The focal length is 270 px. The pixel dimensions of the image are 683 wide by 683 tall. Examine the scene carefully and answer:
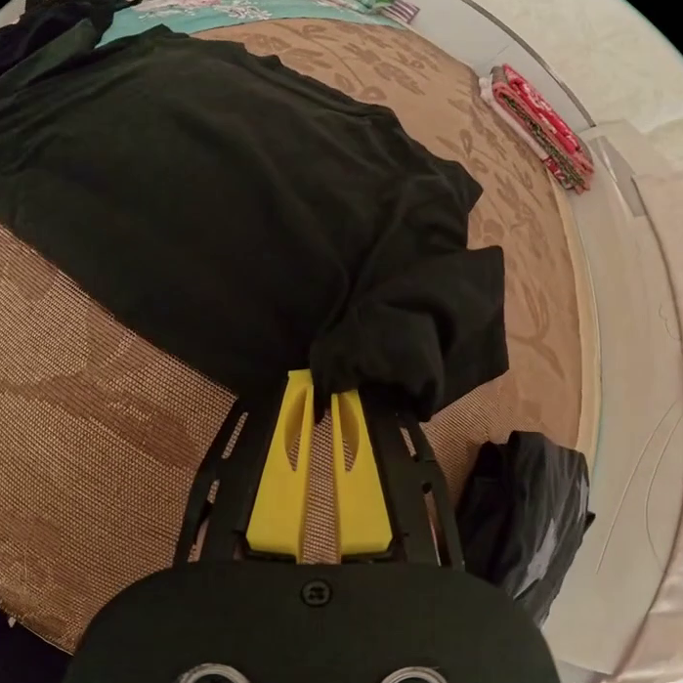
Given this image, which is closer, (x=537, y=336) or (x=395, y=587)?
(x=395, y=587)

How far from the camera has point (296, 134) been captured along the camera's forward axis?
21.3cm

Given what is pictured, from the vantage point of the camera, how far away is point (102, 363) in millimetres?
118

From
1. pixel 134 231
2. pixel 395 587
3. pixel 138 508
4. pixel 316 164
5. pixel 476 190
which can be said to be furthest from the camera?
pixel 476 190

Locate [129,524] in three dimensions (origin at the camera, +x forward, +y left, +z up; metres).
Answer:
(0.099, 0.116, -0.097)

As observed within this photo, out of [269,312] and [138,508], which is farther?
[269,312]

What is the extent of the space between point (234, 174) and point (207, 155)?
0.092 ft

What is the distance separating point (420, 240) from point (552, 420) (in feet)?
0.958

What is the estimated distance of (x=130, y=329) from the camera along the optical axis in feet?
0.429

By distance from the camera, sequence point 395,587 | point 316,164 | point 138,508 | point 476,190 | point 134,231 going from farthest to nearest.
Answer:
point 476,190 → point 316,164 → point 134,231 → point 138,508 → point 395,587

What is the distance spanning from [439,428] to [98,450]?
241mm

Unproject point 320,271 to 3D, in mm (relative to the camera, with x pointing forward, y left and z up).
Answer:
(187, 14, 49)

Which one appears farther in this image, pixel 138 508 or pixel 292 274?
pixel 292 274

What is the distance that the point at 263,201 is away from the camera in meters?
0.179

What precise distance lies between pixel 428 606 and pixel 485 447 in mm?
232

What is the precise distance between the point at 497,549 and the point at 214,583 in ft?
0.648

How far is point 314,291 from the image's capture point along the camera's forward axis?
0.601ft

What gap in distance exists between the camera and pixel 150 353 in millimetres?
134

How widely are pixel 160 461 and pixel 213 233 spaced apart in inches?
5.66

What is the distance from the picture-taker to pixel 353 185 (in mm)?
225

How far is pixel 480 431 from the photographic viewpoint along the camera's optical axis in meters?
0.235

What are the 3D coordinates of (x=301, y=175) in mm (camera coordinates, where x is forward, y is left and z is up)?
(203, 29, 136)

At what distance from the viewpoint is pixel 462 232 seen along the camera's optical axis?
10.34 inches
